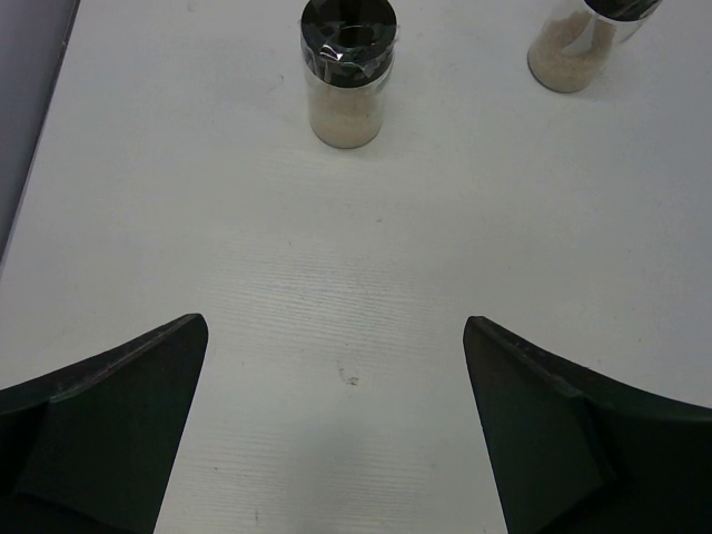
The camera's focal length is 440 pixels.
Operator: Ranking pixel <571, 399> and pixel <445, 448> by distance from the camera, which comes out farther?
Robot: Pixel <445, 448>
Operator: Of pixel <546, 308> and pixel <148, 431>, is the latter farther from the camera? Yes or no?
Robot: No
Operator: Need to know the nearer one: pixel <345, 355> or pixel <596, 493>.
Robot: Pixel <596, 493>
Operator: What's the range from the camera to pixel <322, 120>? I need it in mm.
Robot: ~336 mm
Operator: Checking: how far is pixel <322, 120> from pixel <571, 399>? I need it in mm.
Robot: ~300 mm
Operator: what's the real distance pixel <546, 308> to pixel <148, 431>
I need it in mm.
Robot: ~315 mm
